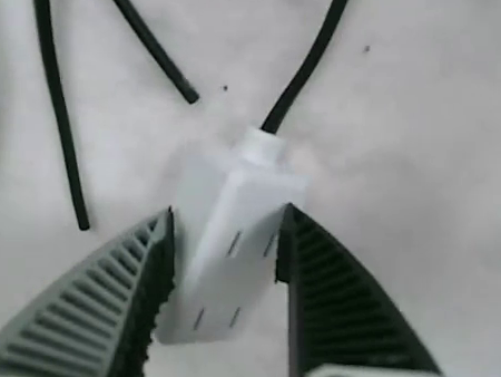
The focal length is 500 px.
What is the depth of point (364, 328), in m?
0.087
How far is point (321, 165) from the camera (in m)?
0.137
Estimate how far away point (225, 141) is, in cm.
13.6
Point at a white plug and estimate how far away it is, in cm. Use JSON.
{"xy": [234, 193], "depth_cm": 11.9}
